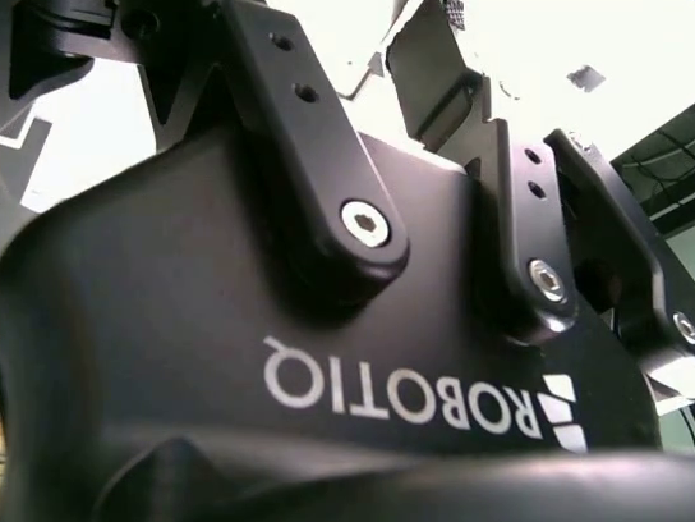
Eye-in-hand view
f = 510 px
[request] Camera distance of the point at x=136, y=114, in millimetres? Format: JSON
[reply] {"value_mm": 183}
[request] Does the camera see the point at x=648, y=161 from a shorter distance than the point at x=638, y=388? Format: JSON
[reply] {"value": false}
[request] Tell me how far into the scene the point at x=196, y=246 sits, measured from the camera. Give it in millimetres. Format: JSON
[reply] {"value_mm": 69}
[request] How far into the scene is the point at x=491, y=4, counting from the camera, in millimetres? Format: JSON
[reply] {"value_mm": 158}
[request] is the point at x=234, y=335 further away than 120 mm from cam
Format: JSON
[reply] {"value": false}
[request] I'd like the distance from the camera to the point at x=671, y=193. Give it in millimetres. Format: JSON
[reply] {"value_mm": 1373}
